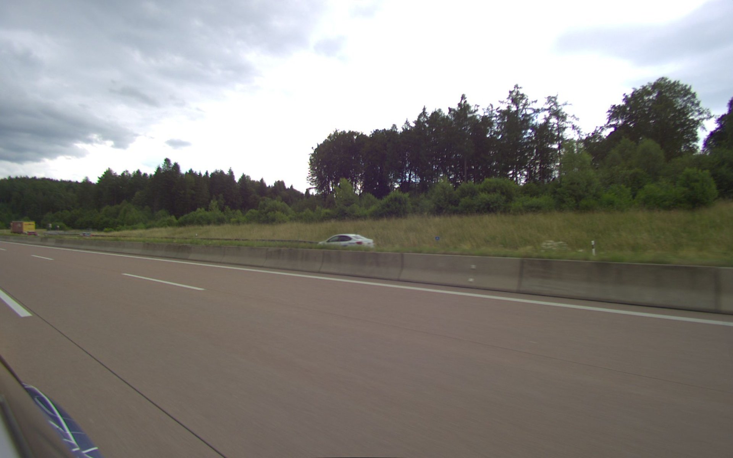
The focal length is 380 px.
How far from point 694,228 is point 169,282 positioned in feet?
103

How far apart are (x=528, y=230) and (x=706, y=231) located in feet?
37.4

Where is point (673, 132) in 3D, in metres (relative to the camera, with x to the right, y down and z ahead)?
(59.76, -17.75, 72.73)

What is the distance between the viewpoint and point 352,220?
5152cm

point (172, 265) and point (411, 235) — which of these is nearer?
point (172, 265)

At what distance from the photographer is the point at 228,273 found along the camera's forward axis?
46.5 ft

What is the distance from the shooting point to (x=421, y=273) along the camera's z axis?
431 inches

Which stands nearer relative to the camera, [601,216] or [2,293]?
[2,293]

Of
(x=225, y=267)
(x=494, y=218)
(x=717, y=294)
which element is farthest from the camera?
(x=494, y=218)

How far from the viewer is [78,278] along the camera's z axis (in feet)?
43.7

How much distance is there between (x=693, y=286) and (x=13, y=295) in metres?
15.0

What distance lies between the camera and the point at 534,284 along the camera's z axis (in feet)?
29.1

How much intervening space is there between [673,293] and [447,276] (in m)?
4.77

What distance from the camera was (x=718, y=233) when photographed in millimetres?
23771

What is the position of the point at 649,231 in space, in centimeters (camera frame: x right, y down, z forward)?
(2014, 27, 2660)

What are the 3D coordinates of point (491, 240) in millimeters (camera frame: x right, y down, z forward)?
(11218, 1033, 32667)

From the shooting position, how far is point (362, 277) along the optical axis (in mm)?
12183

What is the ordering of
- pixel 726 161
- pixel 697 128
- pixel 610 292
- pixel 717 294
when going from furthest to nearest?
pixel 697 128 > pixel 726 161 > pixel 610 292 > pixel 717 294

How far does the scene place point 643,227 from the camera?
2763 centimetres

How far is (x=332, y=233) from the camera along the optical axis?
4780cm

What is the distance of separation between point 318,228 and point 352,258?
39167mm

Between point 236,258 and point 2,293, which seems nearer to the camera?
point 2,293

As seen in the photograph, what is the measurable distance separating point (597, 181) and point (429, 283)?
106 ft
